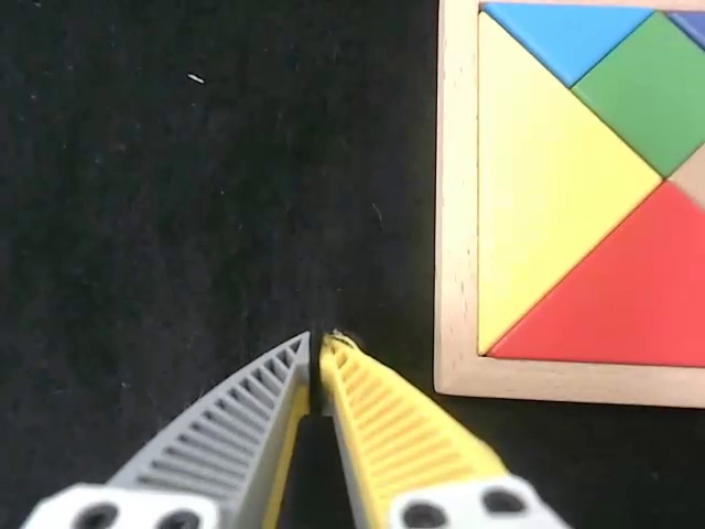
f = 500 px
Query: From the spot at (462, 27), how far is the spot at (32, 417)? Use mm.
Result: roughly 160 millimetres
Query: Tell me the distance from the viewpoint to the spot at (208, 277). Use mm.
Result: roughly 139 millimetres
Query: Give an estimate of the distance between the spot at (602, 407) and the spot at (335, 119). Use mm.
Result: roughly 106 millimetres
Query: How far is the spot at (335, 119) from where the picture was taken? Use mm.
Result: roughly 143 millimetres
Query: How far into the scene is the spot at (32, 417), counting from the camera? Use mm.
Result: roughly 137 millimetres
